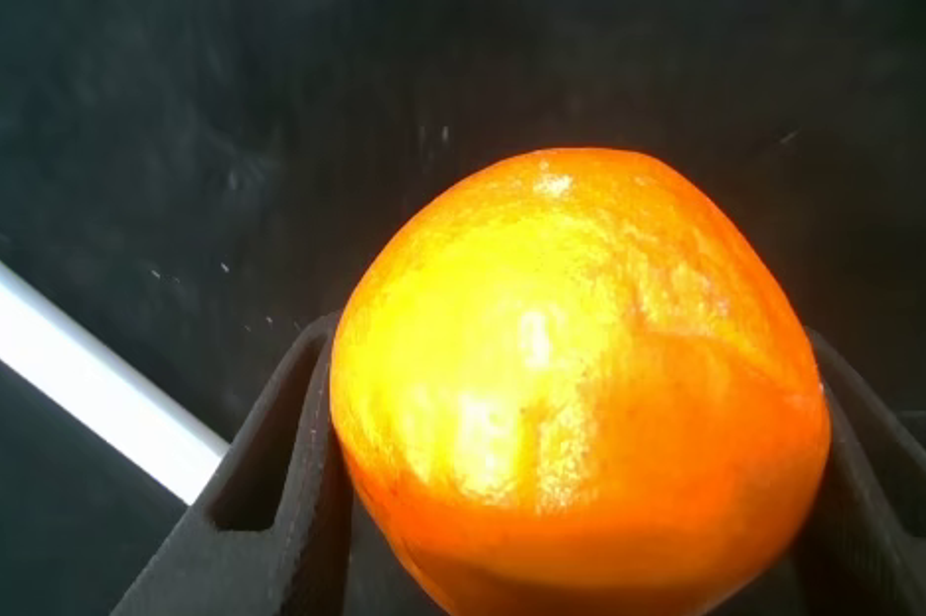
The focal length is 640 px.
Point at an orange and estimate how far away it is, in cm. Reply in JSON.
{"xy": [581, 415], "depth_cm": 7.1}
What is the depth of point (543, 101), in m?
0.145
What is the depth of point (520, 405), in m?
0.072
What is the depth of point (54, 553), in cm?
18.0
